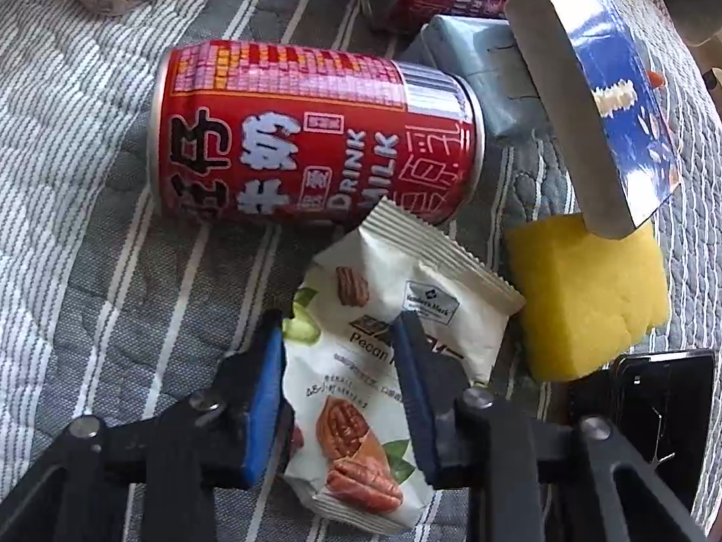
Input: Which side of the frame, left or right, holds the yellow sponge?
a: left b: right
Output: b
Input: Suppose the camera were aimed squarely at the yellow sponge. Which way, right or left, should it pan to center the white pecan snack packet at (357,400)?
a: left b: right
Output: a
